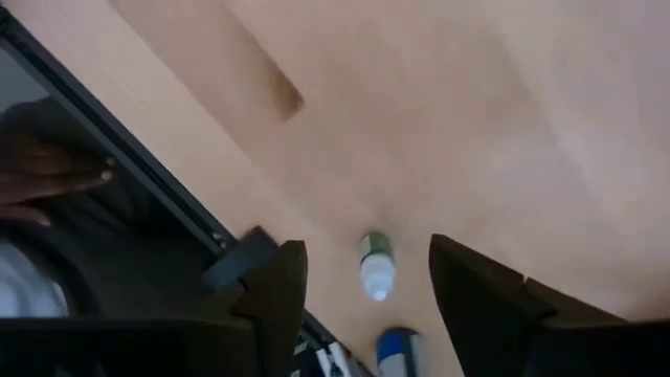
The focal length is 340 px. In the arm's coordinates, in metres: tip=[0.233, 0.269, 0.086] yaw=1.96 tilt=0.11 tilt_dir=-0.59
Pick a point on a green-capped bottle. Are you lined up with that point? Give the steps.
Green-capped bottle: at (377, 267)
Spot straight below the gripper: (370, 158)
Offset right in the picture: about 0.005 m
Offset up in the picture: about -0.048 m
Picture right, in the arm's axes = (cos(yaw), sin(yaw)) = (cos(1.96), sin(1.96)) = (-0.379, 0.925)
Picture up, in the arm's axes = (-sin(yaw), cos(yaw)) = (-0.925, -0.379)
Move = offset right * picture right + offset up * picture up = 0.005 * (-0.379, 0.925) + (-0.048) * (-0.925, -0.379) = (0.043, 0.023) m
New position = tip + move = (0.233, 0.269) + (0.043, 0.023) = (0.276, 0.292) m
Length of the move = sqrt(0.043^2 + 0.023^2) = 0.049 m
Lined up (within 0.02 m)? 0.049 >= 0.02, so no
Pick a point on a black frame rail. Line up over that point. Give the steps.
Black frame rail: at (165, 190)
Spot straight below the gripper: (370, 158)
Offset right in the picture: about -0.118 m
Offset up in the picture: about -0.020 m
Picture right, in the arm's axes = (cos(yaw), sin(yaw)) = (cos(1.96), sin(1.96)) = (-0.379, 0.925)
Picture up, in the arm's axes = (-sin(yaw), cos(yaw)) = (-0.925, -0.379)
Move = offset right * picture right + offset up * picture up = -0.118 * (-0.379, 0.925) + (-0.020) * (-0.925, -0.379) = (0.063, -0.102) m
New position = tip + move = (0.233, 0.269) + (0.063, -0.102) = (0.296, 0.167) m
Length of the move = sqrt(0.063^2 + (-0.102)^2) = 0.120 m
Already lined up (within 0.02 m)? 0.120 >= 0.02, so no
